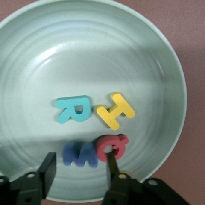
the mint green plate at (5,50) z-depth = 13.8 cm.
the spot at (4,21) depth (from camera) = 11.9 cm.
the spot at (148,31) distance from lens = 13.8 cm.
distance from camera to the spot at (128,56) = 16.1 cm.
which nearer the spot at (68,14) or the spot at (60,139) = The spot at (68,14).
depth to the spot at (29,53) = 14.7 cm.
distance from camera to the spot at (156,31) = 13.5 cm.
